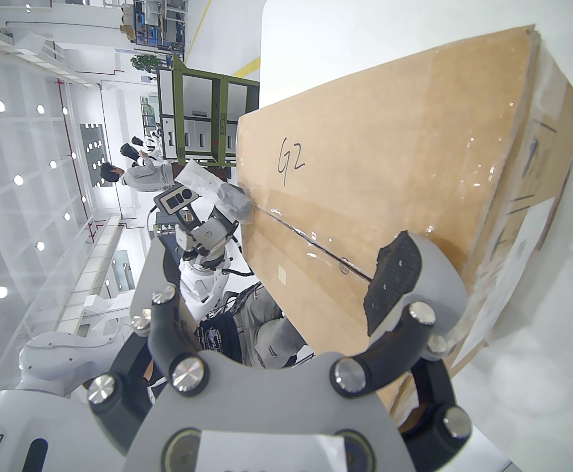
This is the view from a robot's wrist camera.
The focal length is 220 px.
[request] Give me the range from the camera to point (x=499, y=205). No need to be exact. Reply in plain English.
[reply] I'd estimate 7 cm.
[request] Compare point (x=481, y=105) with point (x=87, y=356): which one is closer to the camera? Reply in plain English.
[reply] Point (x=481, y=105), by the look of it.
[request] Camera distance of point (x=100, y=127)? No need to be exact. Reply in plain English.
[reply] Close to 538 cm.
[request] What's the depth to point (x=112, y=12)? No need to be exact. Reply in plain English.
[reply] Somewhere near 400 cm.
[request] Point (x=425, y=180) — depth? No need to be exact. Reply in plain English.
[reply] About 9 cm from the camera.
